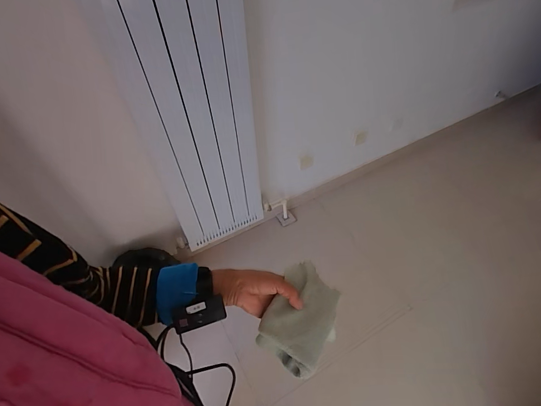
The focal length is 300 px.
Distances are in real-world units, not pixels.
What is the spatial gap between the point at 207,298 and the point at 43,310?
0.749 ft

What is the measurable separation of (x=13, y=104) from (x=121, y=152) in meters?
0.358

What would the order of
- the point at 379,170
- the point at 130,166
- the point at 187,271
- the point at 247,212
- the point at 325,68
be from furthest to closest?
the point at 379,170
the point at 247,212
the point at 130,166
the point at 325,68
the point at 187,271

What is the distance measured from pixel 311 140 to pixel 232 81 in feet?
1.534

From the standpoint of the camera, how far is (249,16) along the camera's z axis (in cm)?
84.0

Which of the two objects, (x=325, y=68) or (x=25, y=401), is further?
(x=325, y=68)

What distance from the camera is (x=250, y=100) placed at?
3.927 ft

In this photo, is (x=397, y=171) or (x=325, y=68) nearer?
(x=325, y=68)

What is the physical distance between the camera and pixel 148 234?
1352 millimetres

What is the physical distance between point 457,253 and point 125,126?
1.737 meters

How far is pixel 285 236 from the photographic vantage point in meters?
1.686

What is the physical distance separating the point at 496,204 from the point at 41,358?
6.962 ft

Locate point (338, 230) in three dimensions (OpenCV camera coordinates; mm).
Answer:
(378, 154, 1663)

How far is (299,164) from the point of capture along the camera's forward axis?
4.849 feet

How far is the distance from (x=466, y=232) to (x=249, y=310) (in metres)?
1.649

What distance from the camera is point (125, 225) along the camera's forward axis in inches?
52.30

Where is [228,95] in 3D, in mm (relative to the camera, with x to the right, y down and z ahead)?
(-164, -423, 1166)

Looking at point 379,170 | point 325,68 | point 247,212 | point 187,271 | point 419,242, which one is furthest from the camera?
point 379,170

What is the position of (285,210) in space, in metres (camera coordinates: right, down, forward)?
(0.082, 0.043, 1.658)

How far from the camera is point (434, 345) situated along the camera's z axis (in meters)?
1.494

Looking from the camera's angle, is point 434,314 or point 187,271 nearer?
point 187,271

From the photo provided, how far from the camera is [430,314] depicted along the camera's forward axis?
1579 millimetres

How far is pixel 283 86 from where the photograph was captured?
112.5cm
